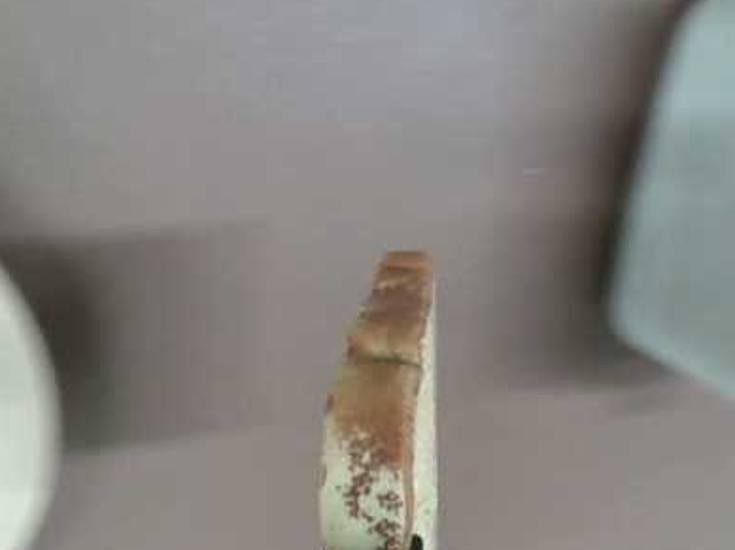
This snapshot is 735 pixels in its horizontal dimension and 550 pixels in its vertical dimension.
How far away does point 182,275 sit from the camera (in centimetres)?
41.4

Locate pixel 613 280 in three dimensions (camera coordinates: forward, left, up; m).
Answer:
(0.508, -0.174, -0.004)

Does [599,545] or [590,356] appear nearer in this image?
[590,356]

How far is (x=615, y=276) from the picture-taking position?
0.505 metres

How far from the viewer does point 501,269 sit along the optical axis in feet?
1.567

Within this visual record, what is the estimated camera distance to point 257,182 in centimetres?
41.3

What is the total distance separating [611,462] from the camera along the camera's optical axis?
0.559 meters

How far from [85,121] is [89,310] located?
3.90 inches

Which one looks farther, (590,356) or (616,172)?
(590,356)

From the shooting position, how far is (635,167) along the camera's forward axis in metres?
0.490

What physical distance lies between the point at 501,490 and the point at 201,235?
289 millimetres

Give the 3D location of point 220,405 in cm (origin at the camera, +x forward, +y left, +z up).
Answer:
(44.1, 8.7, -7.8)

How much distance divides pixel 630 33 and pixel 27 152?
14.11 inches

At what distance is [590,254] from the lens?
0.497 metres

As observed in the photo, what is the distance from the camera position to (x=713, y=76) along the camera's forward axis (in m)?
0.422

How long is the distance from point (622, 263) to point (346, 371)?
38.2 centimetres

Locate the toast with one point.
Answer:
(376, 418)

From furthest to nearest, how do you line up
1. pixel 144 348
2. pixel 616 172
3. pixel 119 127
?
pixel 616 172, pixel 144 348, pixel 119 127
